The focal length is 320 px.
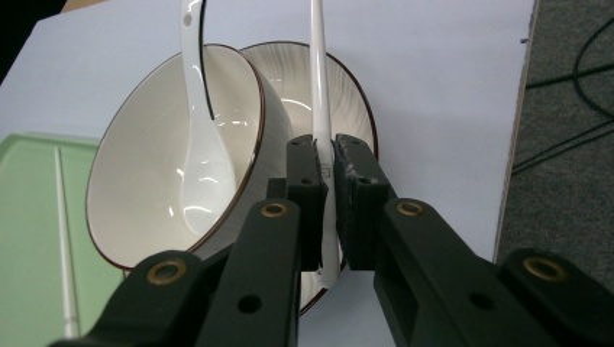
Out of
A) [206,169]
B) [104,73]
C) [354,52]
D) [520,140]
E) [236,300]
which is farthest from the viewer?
[520,140]

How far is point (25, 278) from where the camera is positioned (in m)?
0.30

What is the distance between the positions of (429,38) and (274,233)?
6.69 inches

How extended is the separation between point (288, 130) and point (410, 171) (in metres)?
0.07

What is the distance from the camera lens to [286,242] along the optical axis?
2.53 inches

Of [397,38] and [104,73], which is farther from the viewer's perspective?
[104,73]

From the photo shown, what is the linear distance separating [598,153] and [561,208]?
0.15 m

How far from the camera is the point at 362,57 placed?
204 mm

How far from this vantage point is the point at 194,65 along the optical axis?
16.2cm

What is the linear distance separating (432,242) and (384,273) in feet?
0.07

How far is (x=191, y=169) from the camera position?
0.19 meters

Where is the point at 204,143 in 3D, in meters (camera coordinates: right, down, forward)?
(-0.057, -0.017, 0.177)

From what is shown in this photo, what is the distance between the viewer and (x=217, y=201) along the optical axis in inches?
6.93

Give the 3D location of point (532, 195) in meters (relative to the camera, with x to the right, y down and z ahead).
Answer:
(0.514, 0.052, 0.711)

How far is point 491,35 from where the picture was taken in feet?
0.55

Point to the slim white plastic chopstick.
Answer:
(319, 93)

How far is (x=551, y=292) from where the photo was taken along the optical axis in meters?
0.05

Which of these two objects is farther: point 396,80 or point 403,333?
point 396,80
